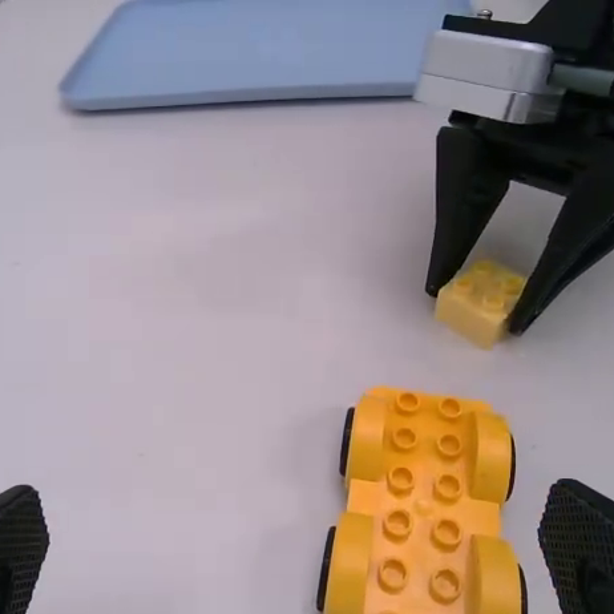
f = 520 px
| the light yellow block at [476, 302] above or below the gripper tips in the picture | above |
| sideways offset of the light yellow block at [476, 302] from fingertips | right 8 centimetres |
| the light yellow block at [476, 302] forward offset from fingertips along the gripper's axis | 15 centimetres |
